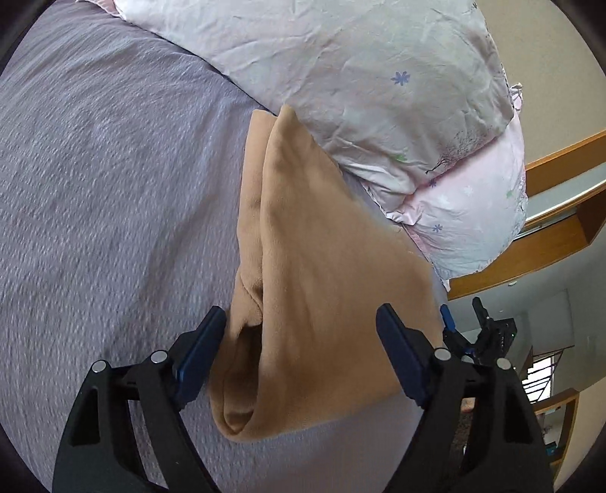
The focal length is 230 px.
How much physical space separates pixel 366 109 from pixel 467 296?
1.913 metres

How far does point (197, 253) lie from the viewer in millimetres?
116

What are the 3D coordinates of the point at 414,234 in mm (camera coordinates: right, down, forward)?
(249, -31, 472)

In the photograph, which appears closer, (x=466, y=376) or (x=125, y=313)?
(x=466, y=376)

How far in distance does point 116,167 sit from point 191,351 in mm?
99

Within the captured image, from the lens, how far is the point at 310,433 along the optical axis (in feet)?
0.421

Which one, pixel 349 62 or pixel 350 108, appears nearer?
pixel 349 62

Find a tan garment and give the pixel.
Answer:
(322, 273)

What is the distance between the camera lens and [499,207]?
35.9 cm

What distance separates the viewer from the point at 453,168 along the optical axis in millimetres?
351

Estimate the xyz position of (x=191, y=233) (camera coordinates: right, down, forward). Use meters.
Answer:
(-0.059, -0.008, 0.117)

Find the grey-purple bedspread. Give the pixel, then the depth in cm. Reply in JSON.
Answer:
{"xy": [106, 197], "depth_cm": 8.3}

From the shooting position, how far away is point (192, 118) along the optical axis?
0.135 metres

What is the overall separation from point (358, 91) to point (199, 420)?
0.876ft

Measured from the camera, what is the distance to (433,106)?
195mm

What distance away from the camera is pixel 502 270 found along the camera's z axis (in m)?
1.316

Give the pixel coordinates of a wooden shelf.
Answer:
(549, 228)

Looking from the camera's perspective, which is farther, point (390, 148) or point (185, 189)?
point (390, 148)

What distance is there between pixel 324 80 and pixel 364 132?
0.076m

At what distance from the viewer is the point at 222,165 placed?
0.147 m
